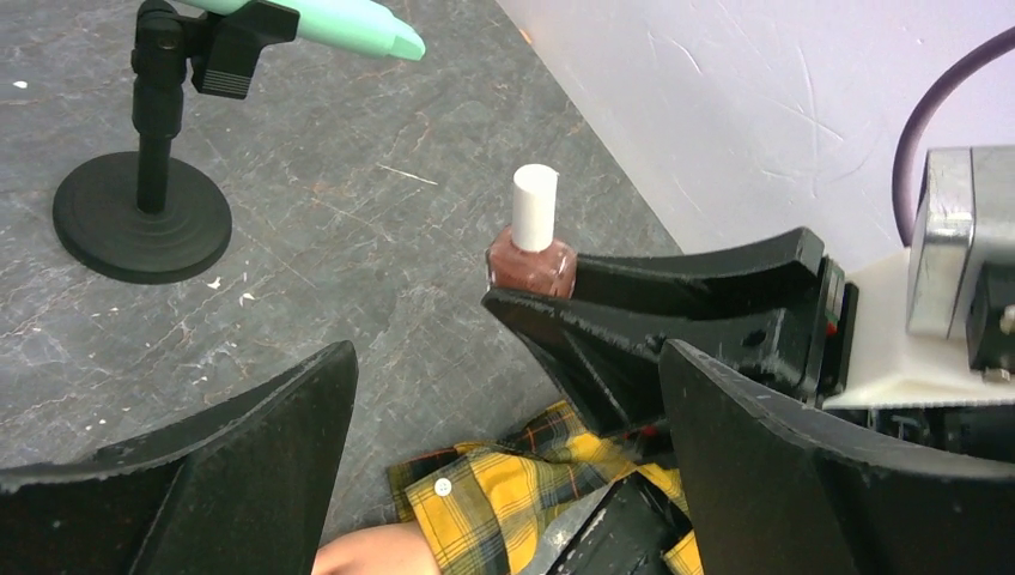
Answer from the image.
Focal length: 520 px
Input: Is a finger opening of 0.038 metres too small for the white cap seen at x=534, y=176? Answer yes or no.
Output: no
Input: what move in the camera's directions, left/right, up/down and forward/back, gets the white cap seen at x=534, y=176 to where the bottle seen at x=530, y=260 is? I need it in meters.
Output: left: 0.001 metres, down: 0.029 metres, forward: 0.021 metres
